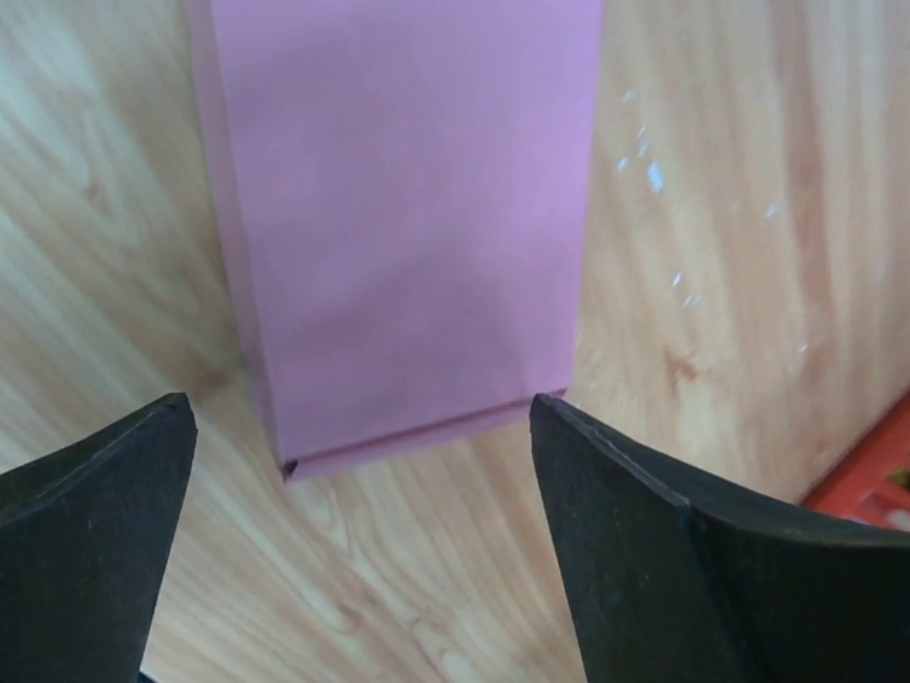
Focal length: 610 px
The red basket at (900, 483) sideways from the fingers: how far, in cm?
23.5 centimeters to the right
How far forward of the tool tip is the red basket at (900, 483), along the tool axis, in cm?
3.7 centimeters
